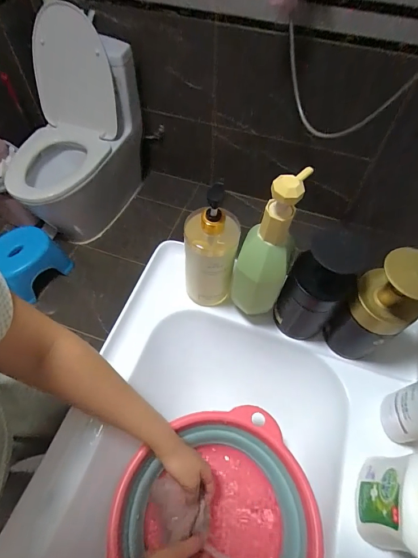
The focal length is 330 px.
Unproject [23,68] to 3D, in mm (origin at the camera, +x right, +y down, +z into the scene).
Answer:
(-830, -940, 1451)

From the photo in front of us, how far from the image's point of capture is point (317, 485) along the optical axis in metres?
0.546

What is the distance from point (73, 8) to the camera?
1.276 metres

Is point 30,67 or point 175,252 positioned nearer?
point 175,252

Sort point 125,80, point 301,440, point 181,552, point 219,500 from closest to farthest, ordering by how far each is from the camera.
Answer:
1. point 181,552
2. point 219,500
3. point 301,440
4. point 125,80

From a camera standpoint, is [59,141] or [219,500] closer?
[219,500]

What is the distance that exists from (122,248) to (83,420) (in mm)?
1274

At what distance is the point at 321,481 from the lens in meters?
0.544

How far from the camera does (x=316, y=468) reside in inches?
21.80

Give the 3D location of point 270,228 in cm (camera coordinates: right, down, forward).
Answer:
(7.1, -5.8, 37.7)

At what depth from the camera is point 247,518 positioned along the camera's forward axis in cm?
50.1

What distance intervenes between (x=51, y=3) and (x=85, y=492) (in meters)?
1.715

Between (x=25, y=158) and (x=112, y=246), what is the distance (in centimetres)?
56.3

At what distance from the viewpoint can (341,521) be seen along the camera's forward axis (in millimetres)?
466

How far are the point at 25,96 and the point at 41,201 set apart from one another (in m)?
0.569

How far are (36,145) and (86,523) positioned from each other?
160.2cm

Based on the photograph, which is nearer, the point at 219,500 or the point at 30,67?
the point at 219,500

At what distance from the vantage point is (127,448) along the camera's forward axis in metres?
0.506

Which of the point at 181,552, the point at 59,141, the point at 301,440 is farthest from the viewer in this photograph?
the point at 59,141

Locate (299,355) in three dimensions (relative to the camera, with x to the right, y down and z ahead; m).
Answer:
(0.149, 0.125, 0.542)

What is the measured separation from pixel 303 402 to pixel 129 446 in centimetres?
29.6

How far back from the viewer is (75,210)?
1.648 m

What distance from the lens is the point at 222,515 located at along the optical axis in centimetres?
50.4
